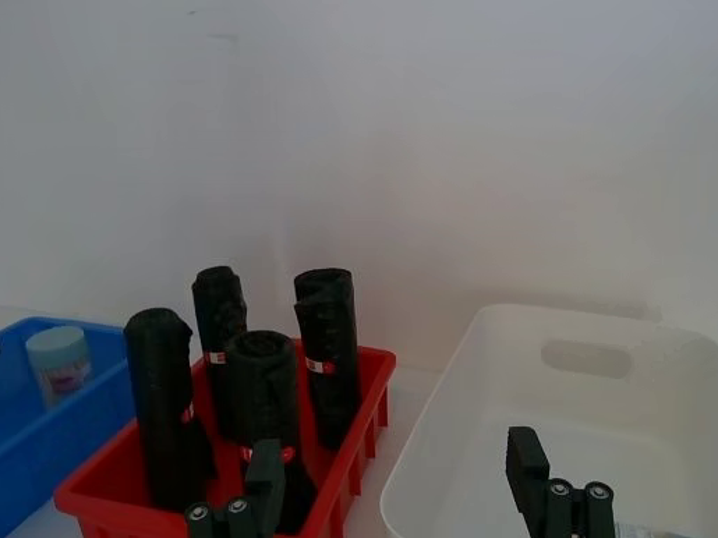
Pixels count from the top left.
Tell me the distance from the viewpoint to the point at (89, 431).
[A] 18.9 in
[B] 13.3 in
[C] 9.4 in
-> A
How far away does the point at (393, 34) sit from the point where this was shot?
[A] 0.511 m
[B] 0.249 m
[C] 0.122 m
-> A
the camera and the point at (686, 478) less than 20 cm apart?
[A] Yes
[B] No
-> B
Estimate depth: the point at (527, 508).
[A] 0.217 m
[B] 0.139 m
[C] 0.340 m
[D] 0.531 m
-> B
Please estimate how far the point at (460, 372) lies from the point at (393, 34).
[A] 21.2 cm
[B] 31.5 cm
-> B
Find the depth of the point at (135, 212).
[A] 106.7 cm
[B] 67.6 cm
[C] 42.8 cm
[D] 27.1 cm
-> B
